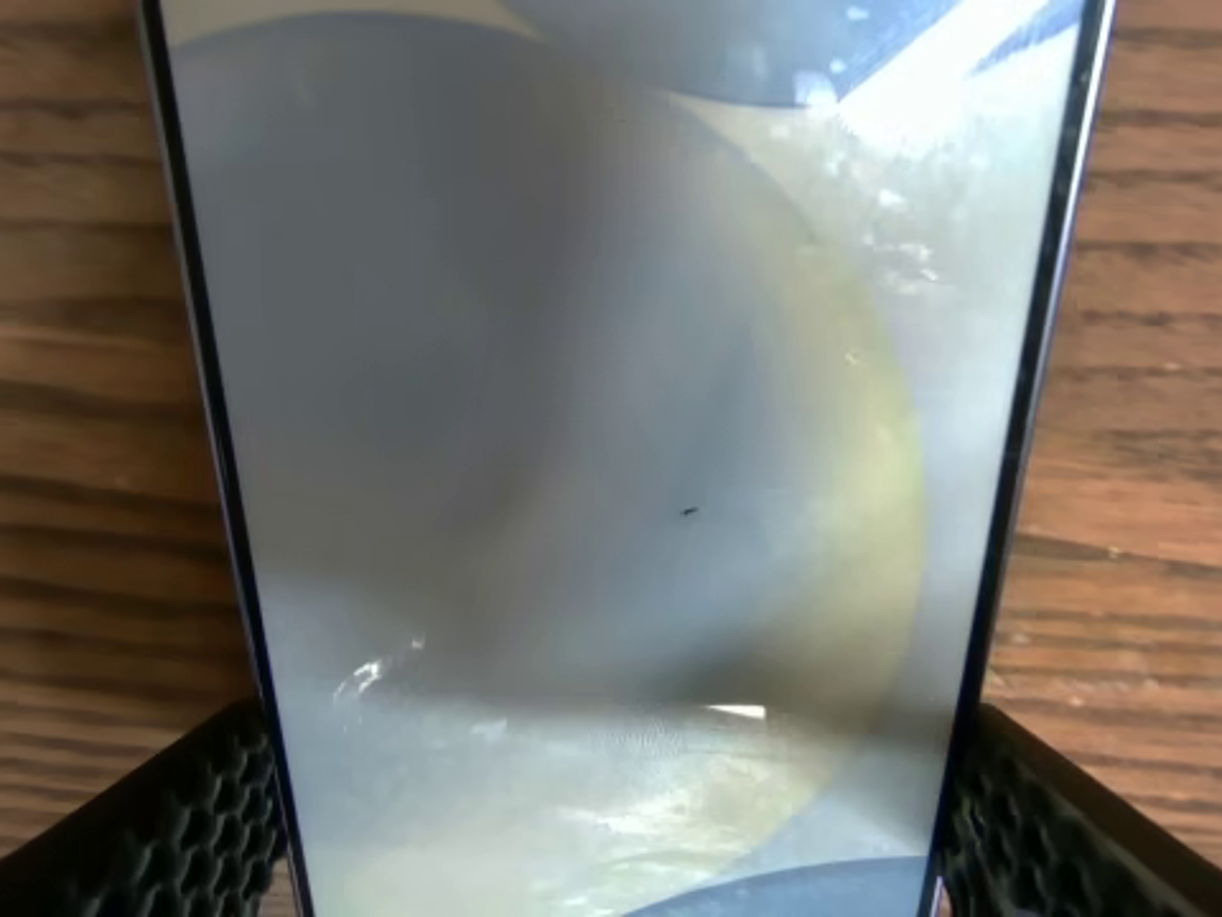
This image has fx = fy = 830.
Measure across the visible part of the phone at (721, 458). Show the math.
Actual size ~ 8.1 cm
Edge pixels: (217, 458), (1022, 458)
Size in pixels = 1022 - 217 = 805 px
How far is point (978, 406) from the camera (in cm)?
8.2
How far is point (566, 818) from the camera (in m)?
0.096
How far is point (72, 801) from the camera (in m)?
0.100
